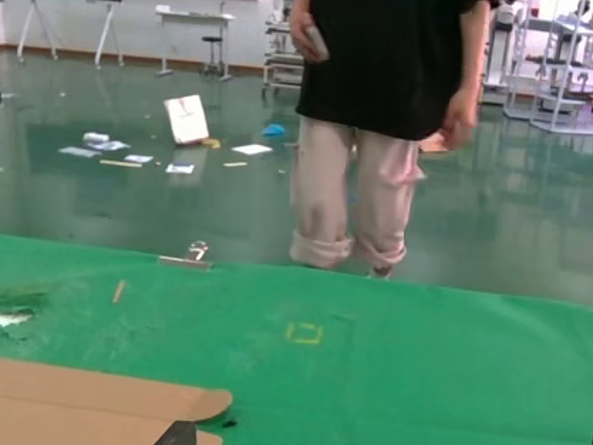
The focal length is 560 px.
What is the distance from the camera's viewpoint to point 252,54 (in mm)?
5572

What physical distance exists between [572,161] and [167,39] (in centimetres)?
395.9

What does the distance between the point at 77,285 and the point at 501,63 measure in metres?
4.684

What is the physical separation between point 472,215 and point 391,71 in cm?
171.7

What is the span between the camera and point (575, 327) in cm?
66.6

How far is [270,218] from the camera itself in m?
2.719

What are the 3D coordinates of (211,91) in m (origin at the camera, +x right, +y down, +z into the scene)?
(-0.774, -1.205, 5.199)

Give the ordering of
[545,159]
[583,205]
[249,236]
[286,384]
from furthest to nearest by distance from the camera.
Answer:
[545,159], [583,205], [249,236], [286,384]

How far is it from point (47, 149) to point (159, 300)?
3.160 meters

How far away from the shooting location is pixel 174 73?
5.638 meters

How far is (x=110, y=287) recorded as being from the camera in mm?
727

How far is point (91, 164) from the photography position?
333.1 cm

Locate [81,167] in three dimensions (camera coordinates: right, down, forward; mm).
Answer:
(-1194, -314, 3260)

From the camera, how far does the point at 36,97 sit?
459.2 centimetres

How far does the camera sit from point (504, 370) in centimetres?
58.1

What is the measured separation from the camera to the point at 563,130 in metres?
4.381

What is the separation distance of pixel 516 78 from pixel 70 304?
4633 millimetres

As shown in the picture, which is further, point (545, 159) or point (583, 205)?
point (545, 159)

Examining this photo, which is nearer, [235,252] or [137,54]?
[235,252]

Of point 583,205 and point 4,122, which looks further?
point 4,122

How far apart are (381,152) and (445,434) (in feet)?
3.267

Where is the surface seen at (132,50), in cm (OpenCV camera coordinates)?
(-160.2, -170.2, 563.5)

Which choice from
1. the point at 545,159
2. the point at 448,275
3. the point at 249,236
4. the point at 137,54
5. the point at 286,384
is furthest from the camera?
the point at 137,54
